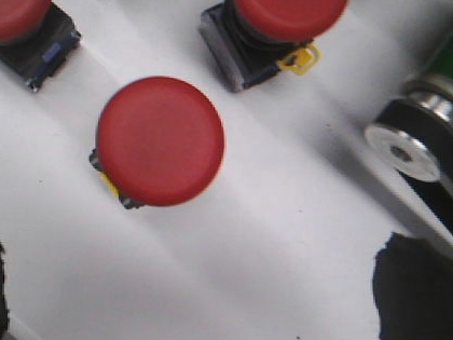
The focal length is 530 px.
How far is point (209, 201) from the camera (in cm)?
22.8
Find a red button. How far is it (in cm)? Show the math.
Pixel: (160, 133)
Opposite edges: (114, 95), (205, 186)
Size in the image = √((205 - 114)² + (186 - 95)²) = 129 px
Real size ≈ 3.8 cm
Depth = focal length × real size / size in the image = 530 × 3.8 / 129 = 15.6 cm
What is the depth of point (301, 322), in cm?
22.9
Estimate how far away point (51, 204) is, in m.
0.22
